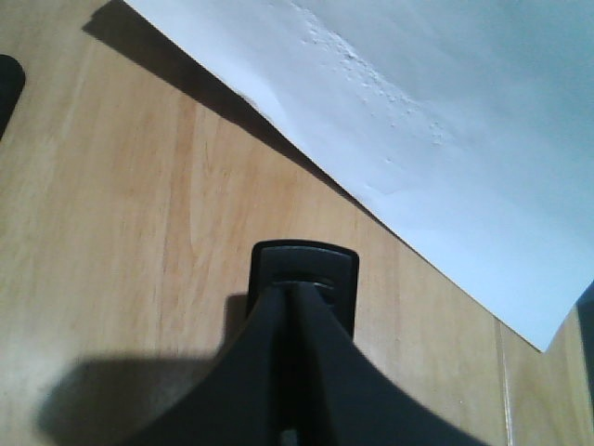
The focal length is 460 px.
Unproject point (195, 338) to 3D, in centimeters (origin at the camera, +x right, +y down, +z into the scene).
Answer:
(-3.9, 5.7, 20.2)

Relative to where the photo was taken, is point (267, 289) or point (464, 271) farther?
point (464, 271)

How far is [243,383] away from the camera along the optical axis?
75mm

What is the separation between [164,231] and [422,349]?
0.129 m

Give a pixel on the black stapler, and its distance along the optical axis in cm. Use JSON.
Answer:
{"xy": [304, 265], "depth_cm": 12.3}

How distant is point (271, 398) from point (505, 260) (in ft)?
0.607

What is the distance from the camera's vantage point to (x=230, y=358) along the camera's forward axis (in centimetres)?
8.4

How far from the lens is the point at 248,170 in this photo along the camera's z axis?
0.234 m

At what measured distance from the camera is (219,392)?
0.238 feet

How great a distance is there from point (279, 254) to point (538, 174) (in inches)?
6.49

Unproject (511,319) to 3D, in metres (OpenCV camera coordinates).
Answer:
(0.103, 0.051, 0.214)

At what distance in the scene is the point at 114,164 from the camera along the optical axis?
0.229 metres

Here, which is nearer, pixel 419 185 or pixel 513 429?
pixel 513 429

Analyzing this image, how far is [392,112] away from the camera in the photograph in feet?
0.746

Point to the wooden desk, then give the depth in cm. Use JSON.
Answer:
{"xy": [111, 232], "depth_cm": 21.6}

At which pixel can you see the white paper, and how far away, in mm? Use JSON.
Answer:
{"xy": [445, 139], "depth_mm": 230}

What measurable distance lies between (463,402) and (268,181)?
13.2cm

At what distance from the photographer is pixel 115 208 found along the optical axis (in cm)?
22.0

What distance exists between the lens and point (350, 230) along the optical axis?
0.739 ft

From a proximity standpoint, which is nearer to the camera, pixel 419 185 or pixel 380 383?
pixel 380 383
